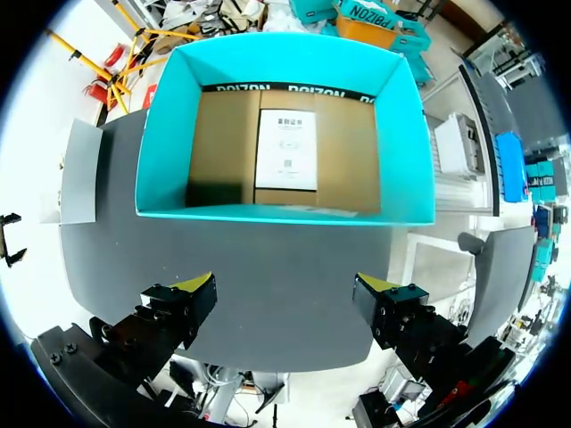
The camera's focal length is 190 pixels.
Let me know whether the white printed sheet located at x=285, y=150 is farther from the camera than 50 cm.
No.
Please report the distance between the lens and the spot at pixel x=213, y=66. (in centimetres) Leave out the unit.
25.6
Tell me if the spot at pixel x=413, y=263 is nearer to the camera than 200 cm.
Yes.
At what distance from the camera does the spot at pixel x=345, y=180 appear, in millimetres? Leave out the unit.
343
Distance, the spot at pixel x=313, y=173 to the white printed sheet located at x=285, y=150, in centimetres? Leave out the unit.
6.9
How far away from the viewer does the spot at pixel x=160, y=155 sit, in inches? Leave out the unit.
9.1
